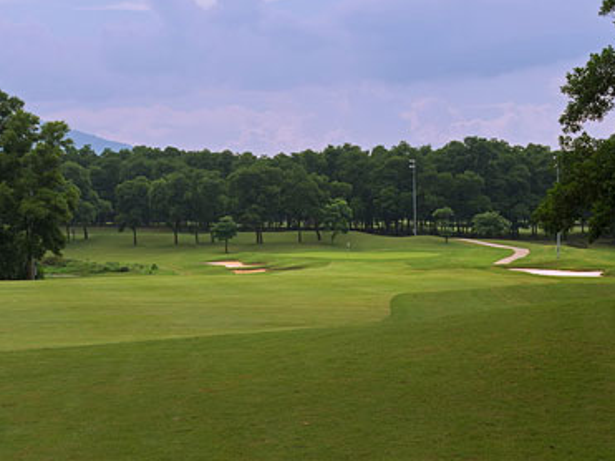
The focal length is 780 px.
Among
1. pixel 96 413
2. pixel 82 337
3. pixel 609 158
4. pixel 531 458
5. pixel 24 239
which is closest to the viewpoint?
pixel 531 458

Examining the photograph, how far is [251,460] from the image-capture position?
8.90 m

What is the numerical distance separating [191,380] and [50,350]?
447 centimetres

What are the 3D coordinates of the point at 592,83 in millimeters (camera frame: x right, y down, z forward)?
(10872, -5611, 30124)

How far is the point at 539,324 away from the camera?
14.9 metres

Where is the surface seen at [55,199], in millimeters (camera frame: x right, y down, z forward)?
(-18605, -2256, 56854)

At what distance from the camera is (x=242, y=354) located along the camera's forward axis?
14.8 meters

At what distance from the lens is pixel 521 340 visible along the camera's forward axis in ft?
45.1

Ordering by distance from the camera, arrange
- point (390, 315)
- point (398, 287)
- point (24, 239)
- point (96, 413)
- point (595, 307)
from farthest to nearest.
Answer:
point (24, 239), point (398, 287), point (390, 315), point (595, 307), point (96, 413)

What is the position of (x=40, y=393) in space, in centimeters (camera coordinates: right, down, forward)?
(-413, 253, 1201)

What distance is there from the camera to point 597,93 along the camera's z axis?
30.5 m

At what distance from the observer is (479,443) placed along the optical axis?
9.30 meters

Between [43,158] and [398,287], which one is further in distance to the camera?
[43,158]

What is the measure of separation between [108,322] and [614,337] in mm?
13131

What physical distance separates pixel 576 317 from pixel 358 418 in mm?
6414

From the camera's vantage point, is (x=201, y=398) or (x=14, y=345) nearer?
(x=201, y=398)

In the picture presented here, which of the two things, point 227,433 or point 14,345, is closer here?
point 227,433

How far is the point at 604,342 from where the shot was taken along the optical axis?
42.8ft

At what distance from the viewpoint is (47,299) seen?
26787mm

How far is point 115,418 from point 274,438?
241 centimetres

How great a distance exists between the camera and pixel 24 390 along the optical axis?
12.2 meters

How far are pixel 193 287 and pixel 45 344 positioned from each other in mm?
14963

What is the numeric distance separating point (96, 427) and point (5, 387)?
3070 mm
